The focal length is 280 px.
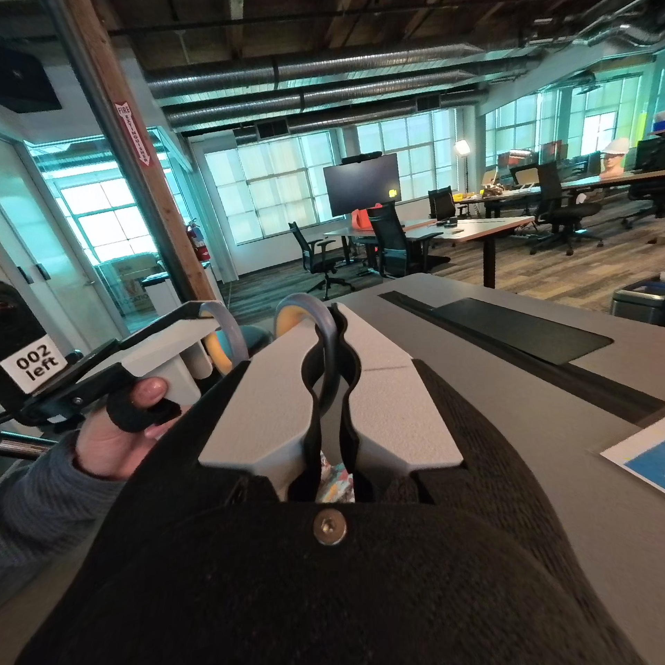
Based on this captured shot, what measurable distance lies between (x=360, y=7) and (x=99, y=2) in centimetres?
286.0

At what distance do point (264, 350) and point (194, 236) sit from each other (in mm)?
3028

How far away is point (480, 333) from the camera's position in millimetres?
438

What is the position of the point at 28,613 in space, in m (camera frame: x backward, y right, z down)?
(-0.211, -0.229, 0.212)

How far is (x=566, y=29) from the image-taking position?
15.026 ft

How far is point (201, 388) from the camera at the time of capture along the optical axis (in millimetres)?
230

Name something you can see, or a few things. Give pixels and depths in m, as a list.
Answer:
- grey table (468,363): 0.372 m
- black inset panel (518,331): 0.419 m

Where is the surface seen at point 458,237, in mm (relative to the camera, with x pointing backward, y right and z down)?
(-2153, 972, -725)

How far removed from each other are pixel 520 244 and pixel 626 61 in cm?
431.5

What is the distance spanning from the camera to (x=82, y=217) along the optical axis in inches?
165.01

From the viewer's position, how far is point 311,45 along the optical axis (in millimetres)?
4116

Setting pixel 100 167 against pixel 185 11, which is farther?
pixel 100 167

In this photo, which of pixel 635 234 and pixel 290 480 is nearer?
pixel 290 480

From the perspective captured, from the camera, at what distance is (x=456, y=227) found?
8.769ft

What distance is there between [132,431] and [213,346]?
0.269 feet

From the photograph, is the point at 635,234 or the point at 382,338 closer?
the point at 382,338

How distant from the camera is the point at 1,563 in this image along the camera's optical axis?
0.661 ft

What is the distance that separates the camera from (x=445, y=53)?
172.69 inches
